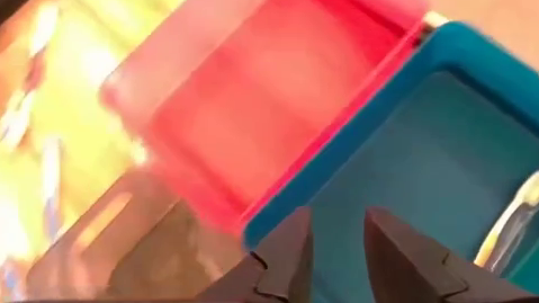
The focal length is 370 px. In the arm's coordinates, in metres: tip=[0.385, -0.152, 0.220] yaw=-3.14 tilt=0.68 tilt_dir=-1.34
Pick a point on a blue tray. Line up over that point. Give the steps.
Blue tray: pixel (468, 121)
Going straight down, the gripper lands at: (370, 257)
Offset right in the picture: about 0.095 m
Offset up in the picture: about 0.122 m
Picture right, in the arm's axes = (cos(yaw), sin(yaw)) = (cos(-3.14), sin(-3.14)) = (-1.000, -0.002)
Picture up, in the arm's axes = (-sin(yaw), cos(yaw)) = (0.002, -1.000)
Move = offset right * picture right + offset up * picture up = 0.095 * (-1.000, -0.002) + 0.122 * (0.002, -1.000) = (-0.095, -0.122) m
Target = tip + move = (0.385, -0.152) + (-0.095, -0.122) = (0.290, -0.274) m
Distance to move = sqrt((-0.095)^2 + (-0.122)^2) = 0.155 m
Already lined up (within 0.02 m)? 0.155 >= 0.02, so no
